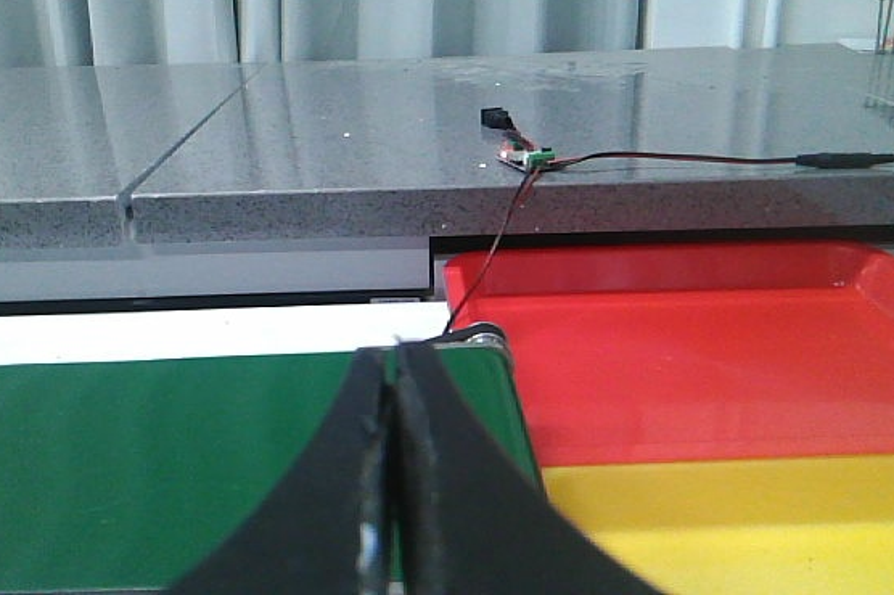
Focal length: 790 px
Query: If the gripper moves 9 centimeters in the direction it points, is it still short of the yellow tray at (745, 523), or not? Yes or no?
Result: Yes.
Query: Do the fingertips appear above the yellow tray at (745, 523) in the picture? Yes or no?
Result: Yes.
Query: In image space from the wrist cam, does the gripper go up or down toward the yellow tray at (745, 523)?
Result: Down.
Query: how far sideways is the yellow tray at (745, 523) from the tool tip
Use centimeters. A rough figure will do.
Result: Right: 16 centimeters.
